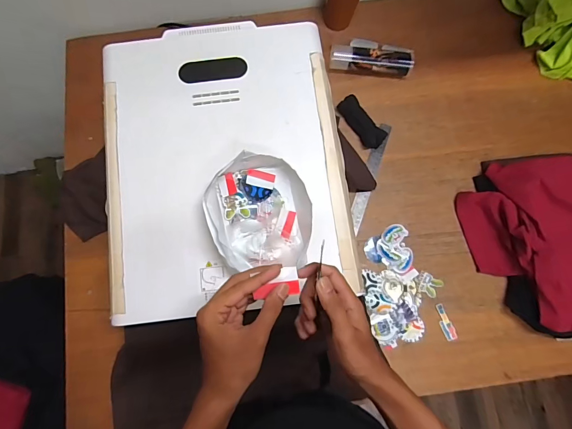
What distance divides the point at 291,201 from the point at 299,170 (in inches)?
2.36

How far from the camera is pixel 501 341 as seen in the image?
0.726m

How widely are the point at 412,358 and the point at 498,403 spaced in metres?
1.091

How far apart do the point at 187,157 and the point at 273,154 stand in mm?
146

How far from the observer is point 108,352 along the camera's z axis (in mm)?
665

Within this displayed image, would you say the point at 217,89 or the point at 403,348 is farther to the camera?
the point at 403,348

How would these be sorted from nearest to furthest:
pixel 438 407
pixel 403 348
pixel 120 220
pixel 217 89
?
pixel 120 220, pixel 217 89, pixel 403 348, pixel 438 407

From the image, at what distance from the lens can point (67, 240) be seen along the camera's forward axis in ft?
2.258

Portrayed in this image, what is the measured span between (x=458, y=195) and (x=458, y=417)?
1.105m

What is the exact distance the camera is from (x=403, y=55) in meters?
0.788

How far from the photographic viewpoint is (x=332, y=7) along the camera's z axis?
30.87 inches

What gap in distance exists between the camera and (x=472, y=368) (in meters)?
0.713

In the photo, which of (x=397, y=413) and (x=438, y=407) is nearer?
(x=397, y=413)

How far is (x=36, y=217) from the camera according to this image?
148.7cm

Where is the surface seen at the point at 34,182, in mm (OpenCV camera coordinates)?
(-1154, -147, 1508)

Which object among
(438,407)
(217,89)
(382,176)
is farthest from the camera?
(438,407)

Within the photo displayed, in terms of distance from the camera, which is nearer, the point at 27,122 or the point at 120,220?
the point at 120,220

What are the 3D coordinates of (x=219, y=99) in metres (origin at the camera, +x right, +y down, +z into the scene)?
(-0.119, -0.203, 0.607)

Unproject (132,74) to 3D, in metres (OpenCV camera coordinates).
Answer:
(-0.275, -0.250, 0.602)

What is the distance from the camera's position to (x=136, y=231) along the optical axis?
0.551 meters

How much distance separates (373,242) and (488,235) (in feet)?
0.758

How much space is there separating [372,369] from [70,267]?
61.6cm

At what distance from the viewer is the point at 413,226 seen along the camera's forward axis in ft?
2.485
